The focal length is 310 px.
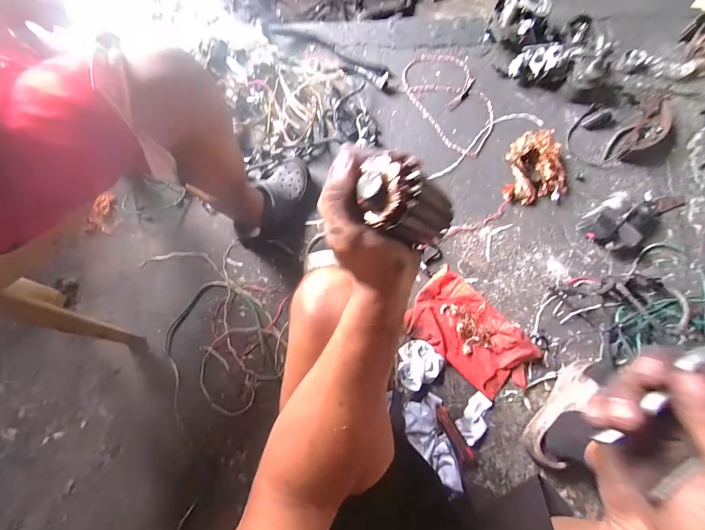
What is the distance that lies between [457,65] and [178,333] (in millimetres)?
1089

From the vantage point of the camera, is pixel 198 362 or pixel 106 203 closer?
pixel 198 362

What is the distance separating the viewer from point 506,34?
850 mm

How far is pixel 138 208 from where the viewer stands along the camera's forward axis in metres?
0.874

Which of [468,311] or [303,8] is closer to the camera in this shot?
[468,311]

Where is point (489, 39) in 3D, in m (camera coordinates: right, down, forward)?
(0.402, -0.661, 0.899)

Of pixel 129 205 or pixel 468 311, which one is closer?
pixel 468 311

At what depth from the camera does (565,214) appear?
2.711 ft

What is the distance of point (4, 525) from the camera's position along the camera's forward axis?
0.700 metres

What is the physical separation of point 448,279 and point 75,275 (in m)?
1.002

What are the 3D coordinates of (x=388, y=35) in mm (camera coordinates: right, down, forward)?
(110, -711, 953)

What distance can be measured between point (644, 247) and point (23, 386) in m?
1.585

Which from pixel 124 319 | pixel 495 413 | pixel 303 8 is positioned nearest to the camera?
pixel 495 413

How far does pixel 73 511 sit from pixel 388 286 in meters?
0.974

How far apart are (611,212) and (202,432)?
1.110m

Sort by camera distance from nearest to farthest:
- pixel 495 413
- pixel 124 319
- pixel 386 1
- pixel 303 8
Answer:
pixel 495 413, pixel 124 319, pixel 386 1, pixel 303 8

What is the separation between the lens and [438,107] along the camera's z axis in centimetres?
90.3

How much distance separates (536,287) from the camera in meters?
0.797

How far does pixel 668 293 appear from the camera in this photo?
0.724 metres

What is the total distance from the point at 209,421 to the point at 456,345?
620 millimetres

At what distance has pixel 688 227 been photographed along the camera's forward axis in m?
0.767

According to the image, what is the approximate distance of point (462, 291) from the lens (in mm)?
786

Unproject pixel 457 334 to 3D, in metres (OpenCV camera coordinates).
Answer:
(0.263, 0.174, 0.772)
